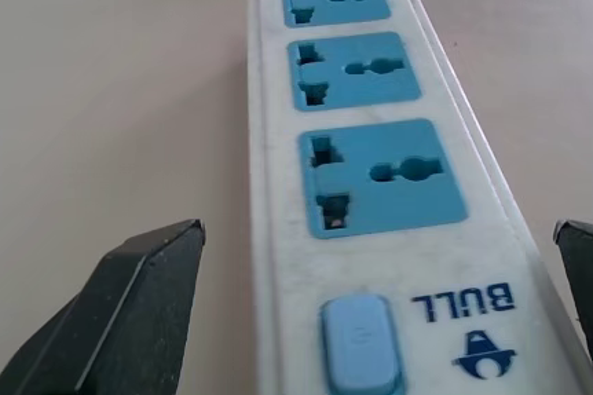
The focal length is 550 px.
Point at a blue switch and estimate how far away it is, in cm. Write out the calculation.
Pixel: (362, 359)
Opposite edges: (325, 356), (396, 345)
Span in pixels = √((396 - 325)² + (356 - 345)²) = 72 px
Real span ≈ 1.1 cm
Distance = focal length · real span / span in pixels = 550 · 1.1 / 72 = 8.4 cm
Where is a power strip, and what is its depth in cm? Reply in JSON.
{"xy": [427, 375], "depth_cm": 8.5}
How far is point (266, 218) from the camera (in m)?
0.110
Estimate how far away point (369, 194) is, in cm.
10.9
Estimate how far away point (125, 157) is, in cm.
18.1
